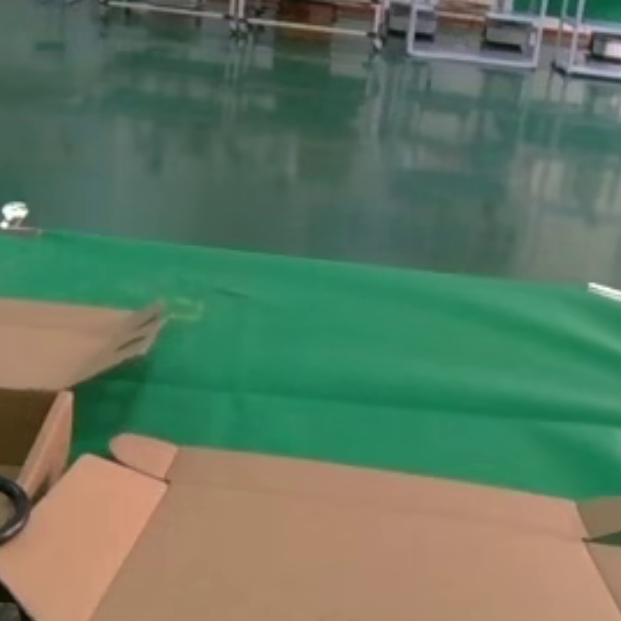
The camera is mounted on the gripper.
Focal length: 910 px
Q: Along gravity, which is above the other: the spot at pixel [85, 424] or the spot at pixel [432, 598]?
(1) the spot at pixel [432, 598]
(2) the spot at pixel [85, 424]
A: 1
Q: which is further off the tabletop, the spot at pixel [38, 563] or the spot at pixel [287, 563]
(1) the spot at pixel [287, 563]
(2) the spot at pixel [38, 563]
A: 2
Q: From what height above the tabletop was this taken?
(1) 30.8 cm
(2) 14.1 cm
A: 1
